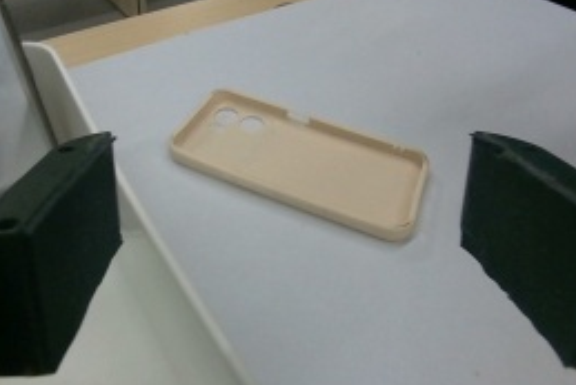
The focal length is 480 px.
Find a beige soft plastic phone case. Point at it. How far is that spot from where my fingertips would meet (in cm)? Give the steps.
Where the fingertips would meet: pixel (293, 159), depth ~ 11.4 cm
Beige soft plastic phone case: pixel (330, 170), depth ~ 33.1 cm
Ahead = object depth - fingertip depth = 33.1 - 11.4 = 21.7 cm
Right of the fingertips ~ 4.4 cm
Down from the fingertips ~ 2.2 cm
Distance = sqrt(ahead**2 + right**2 + down**2) = sqrt(21.7**2 + 4.4**2 + 2.2**2) = 22.3 cm
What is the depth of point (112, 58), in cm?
42.9
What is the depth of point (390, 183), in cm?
32.4
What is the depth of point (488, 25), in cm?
50.6
